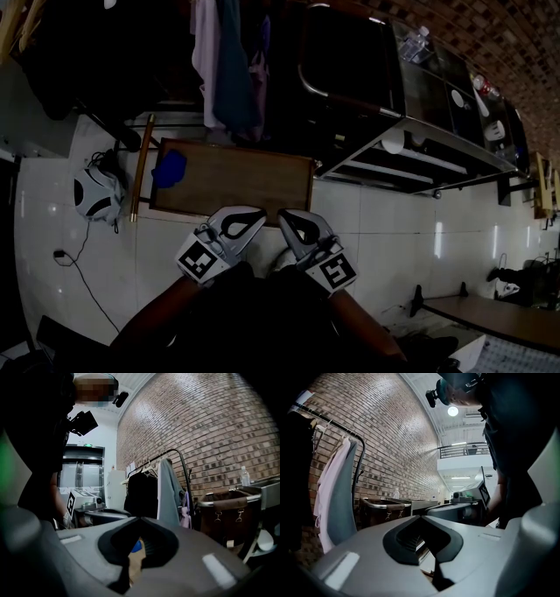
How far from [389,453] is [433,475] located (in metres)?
2.062

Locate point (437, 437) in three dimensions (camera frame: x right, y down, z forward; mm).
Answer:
(1124, -3073, 3728)

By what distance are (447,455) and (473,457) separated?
131.6cm

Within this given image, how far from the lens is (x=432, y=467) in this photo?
248.6 centimetres

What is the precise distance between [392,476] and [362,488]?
439mm

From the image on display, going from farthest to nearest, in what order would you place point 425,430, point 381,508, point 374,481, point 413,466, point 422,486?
point 425,430 > point 422,486 > point 413,466 > point 374,481 > point 381,508

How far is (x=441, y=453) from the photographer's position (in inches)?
133.06

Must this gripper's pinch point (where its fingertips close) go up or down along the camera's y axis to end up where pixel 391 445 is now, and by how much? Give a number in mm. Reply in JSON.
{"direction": "up", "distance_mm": 646}

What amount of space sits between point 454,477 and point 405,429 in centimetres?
394.9

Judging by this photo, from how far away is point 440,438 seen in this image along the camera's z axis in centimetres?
387.5

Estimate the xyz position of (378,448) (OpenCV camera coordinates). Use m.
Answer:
(-0.535, -0.460, 0.701)

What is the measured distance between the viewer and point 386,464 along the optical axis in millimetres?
828

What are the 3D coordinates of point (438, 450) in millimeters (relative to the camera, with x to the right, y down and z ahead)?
(1037, -1917, 3496)

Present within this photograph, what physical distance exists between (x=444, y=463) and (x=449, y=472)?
2.104ft

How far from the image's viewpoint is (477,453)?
8.053ft

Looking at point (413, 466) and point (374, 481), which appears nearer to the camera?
point (374, 481)

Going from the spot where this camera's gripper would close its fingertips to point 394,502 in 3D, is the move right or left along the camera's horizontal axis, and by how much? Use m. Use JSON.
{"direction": "left", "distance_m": 0.265}

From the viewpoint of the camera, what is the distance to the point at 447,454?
3266 millimetres

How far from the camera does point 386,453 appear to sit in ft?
2.698

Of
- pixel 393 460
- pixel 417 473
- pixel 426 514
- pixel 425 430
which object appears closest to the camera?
pixel 426 514

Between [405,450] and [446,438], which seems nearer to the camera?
[405,450]

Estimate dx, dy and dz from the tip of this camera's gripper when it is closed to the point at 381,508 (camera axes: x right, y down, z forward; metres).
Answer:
(-0.234, 0.086, 0.236)

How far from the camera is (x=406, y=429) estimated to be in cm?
117.1

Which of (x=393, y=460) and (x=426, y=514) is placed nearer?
(x=426, y=514)

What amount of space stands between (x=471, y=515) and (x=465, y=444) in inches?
162.99

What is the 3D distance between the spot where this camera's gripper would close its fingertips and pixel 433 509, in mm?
21

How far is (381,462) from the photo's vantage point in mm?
759
